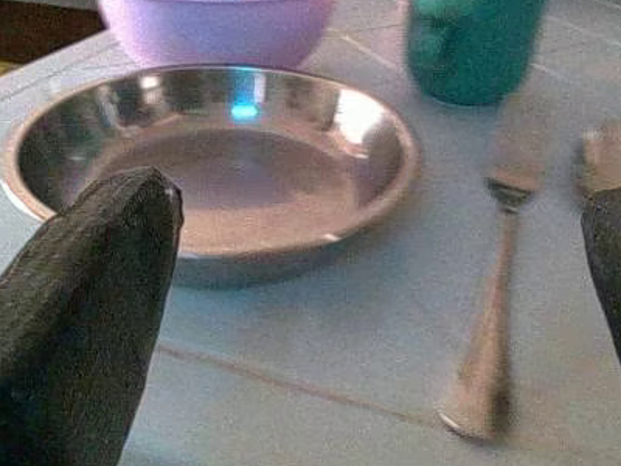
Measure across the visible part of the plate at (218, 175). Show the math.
Actual span ≈ 14.3 cm
Opposite edges: (2, 175), (416, 175)
Span in the image = 416 − 2 = 414 px
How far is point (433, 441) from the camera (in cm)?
16.0
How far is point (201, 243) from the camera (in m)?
0.233
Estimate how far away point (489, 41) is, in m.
0.340
